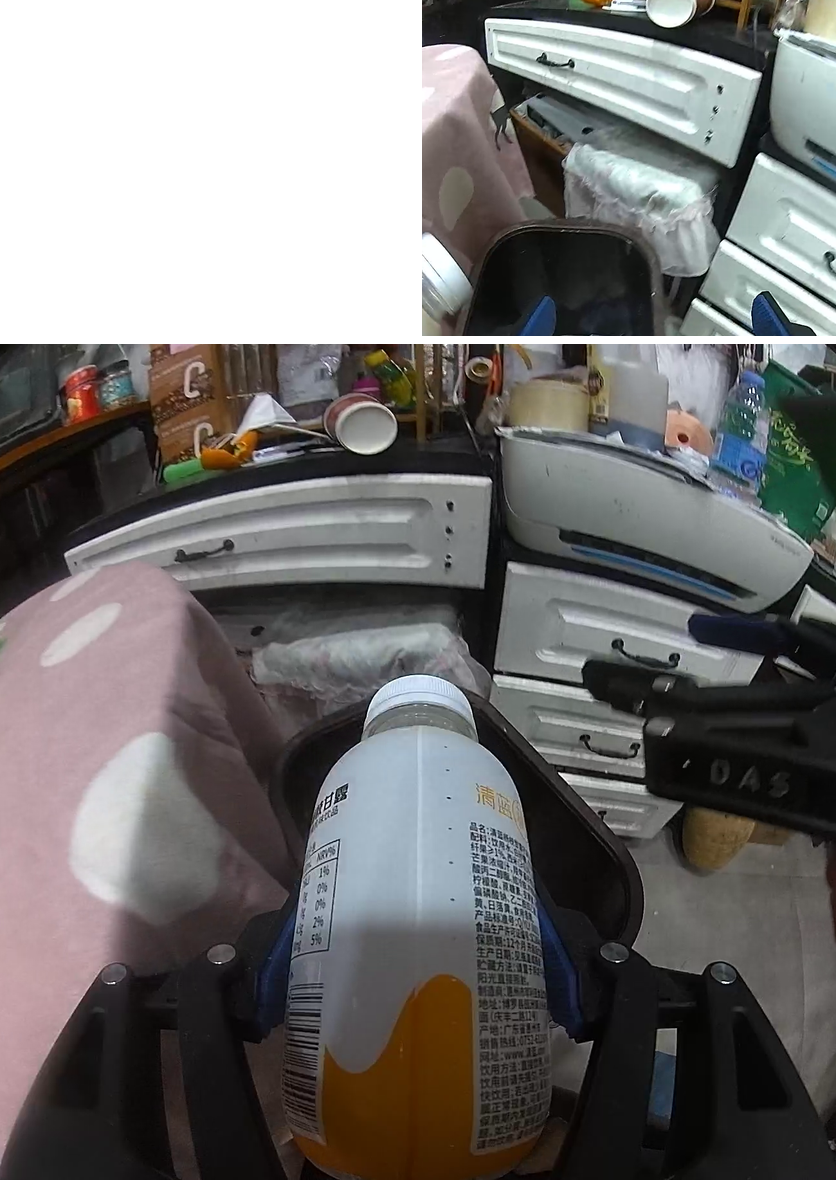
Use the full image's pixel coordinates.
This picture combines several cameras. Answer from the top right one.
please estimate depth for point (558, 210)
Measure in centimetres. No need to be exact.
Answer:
Its depth is about 92 cm.
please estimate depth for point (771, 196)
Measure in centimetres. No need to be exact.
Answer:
Its depth is about 40 cm.
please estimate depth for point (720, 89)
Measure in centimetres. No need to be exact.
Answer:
Its depth is about 38 cm.
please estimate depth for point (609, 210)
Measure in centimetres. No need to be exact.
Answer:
Its depth is about 61 cm.
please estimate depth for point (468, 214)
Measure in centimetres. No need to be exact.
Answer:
Its depth is about 30 cm.
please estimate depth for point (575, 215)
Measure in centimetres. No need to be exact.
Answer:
Its depth is about 71 cm.
